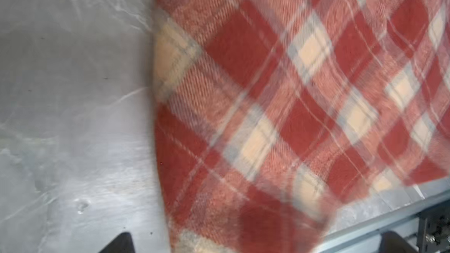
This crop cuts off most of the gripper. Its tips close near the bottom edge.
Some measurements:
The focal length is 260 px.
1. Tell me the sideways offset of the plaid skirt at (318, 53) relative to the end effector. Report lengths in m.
0.059m right.
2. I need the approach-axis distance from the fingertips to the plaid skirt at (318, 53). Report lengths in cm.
17.3cm.
